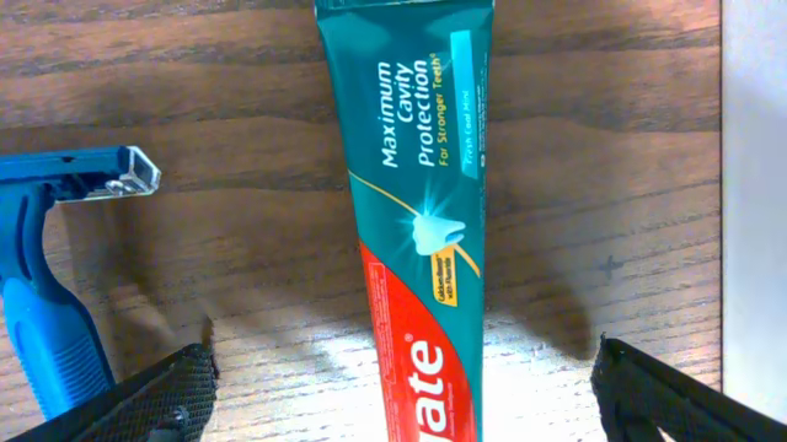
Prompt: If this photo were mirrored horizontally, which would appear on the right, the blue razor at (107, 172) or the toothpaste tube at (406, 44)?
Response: the blue razor

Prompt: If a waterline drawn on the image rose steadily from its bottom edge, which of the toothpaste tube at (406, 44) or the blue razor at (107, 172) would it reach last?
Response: the toothpaste tube

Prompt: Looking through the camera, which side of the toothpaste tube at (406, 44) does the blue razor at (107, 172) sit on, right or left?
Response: left

